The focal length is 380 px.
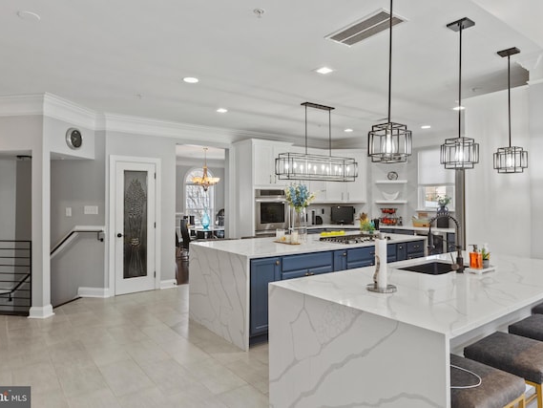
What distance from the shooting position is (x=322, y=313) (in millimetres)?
1970

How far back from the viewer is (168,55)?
10.8 ft

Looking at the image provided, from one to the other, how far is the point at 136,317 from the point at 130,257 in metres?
1.45

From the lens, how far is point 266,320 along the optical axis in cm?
366

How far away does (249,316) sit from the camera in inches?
138

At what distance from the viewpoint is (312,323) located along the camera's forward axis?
6.62 ft

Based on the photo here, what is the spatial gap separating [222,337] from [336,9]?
3070mm

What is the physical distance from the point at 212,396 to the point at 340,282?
49.2 inches

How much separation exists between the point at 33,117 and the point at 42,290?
6.95ft

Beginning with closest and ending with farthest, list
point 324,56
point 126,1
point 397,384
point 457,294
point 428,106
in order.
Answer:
1. point 397,384
2. point 457,294
3. point 126,1
4. point 324,56
5. point 428,106

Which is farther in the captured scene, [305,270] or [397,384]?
[305,270]

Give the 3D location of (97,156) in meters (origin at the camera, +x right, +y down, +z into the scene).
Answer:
(-2.54, -0.70, 5.55)

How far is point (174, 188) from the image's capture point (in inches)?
242

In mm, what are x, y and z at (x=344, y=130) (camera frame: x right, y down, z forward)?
(1319, -1336, 6907)

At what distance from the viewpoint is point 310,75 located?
3847mm

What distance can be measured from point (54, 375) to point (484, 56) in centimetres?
451

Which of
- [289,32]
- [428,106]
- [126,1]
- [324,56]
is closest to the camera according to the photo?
[126,1]

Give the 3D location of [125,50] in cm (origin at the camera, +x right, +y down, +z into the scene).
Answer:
(-122, -129, 317)

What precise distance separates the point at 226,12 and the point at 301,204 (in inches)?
90.5

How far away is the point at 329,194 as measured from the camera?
7790mm

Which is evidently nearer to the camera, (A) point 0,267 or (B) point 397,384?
(B) point 397,384

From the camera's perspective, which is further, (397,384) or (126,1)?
(126,1)

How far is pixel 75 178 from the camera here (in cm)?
562
